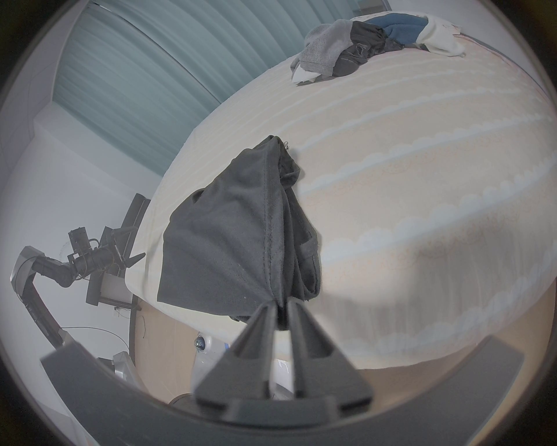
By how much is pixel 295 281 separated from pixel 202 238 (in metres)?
0.136

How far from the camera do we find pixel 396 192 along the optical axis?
10.2 cm

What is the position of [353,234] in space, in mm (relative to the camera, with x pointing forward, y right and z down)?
(111, 59, 9)

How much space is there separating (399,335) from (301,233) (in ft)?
0.350

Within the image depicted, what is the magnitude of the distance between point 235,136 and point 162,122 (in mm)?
1832

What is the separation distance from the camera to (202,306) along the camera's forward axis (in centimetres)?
15.4

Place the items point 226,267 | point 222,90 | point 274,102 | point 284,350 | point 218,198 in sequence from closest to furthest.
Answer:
point 284,350 → point 226,267 → point 218,198 → point 274,102 → point 222,90

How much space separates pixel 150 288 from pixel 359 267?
453 millimetres

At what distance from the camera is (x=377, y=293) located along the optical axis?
3.35 inches

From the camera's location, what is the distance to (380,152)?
0.124 metres

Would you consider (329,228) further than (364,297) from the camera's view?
Yes

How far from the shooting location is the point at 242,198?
16.4 cm

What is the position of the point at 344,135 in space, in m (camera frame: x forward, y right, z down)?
(0.157, 0.080, -0.105)

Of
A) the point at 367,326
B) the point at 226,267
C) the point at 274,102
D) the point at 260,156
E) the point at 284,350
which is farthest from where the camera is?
the point at 274,102

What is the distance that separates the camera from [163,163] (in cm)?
181.7

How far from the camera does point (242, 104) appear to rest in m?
0.522

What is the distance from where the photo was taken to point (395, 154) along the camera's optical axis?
113 mm

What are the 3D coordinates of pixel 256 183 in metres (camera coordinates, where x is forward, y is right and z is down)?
(0.159, -0.024, -0.043)

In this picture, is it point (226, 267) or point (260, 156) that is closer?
point (226, 267)

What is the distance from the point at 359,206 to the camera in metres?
0.116

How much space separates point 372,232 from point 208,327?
21.3 centimetres

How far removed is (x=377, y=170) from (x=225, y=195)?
0.174 meters

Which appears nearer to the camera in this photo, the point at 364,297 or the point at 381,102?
the point at 364,297
